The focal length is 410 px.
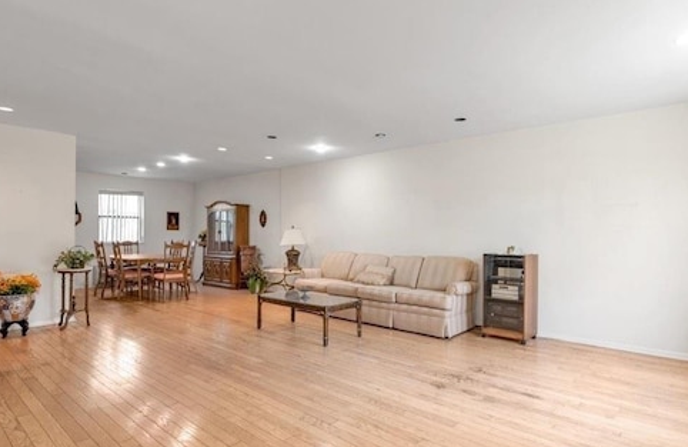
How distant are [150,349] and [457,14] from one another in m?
4.24

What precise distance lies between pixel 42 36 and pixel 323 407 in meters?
3.15

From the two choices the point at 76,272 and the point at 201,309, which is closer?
the point at 76,272

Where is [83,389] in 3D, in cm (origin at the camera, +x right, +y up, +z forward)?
(-199, -128, 333)

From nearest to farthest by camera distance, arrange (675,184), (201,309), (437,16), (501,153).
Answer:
(437,16) < (675,184) < (501,153) < (201,309)

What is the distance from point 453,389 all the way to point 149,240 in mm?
9150

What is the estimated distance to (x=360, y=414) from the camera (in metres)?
2.81

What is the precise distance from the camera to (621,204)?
427 centimetres

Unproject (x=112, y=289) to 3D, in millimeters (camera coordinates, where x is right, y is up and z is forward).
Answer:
(-4562, -1301, 8516)

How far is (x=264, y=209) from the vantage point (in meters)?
8.97

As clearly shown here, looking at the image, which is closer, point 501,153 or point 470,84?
point 470,84

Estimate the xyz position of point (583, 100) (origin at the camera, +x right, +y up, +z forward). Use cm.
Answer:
(237, 121, 389)

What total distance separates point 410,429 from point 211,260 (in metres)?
7.86

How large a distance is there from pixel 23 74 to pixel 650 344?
6.36 metres

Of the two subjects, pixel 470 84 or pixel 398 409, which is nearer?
pixel 398 409

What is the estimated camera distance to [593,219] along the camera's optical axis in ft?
14.7

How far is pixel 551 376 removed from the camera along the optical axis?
349cm

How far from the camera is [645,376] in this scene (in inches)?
136

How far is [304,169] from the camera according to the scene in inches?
315

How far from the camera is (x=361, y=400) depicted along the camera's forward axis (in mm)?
3044

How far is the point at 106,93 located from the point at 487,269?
4525 mm

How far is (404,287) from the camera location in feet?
18.9

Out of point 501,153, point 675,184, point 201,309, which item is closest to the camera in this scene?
point 675,184
